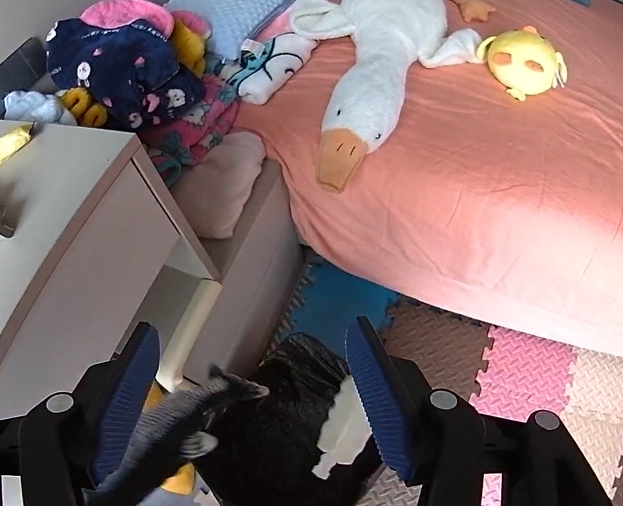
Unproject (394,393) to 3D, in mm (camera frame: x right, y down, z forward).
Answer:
(21, 33, 85)

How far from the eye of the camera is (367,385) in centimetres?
9.9

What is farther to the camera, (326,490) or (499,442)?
(326,490)

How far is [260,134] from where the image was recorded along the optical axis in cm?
72.2

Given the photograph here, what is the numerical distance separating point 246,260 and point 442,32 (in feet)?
2.357

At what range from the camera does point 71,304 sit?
317 mm

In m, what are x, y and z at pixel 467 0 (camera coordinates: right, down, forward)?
(0.512, -0.744, 0.892)

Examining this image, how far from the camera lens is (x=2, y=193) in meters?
0.324

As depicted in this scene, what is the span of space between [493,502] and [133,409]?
0.976 meters

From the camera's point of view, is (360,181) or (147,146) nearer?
(147,146)

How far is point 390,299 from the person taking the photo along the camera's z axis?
1.017m

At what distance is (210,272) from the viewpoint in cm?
58.7

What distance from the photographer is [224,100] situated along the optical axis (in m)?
0.678

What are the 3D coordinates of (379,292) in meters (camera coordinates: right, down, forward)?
(0.190, 0.110, 1.030)

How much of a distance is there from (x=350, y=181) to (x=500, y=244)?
32.2 cm

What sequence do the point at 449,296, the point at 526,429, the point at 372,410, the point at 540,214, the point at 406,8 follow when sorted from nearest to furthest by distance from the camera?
the point at 526,429 → the point at 372,410 → the point at 540,214 → the point at 406,8 → the point at 449,296

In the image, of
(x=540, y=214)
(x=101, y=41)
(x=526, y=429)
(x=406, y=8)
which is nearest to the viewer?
(x=526, y=429)

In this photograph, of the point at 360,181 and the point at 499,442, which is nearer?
the point at 499,442

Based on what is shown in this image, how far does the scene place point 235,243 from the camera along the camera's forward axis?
659mm

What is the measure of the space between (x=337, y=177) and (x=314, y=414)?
54.8cm

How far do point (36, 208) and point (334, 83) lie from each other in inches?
25.77

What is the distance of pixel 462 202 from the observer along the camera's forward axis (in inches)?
25.77

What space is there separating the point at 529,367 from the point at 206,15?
118.1 centimetres
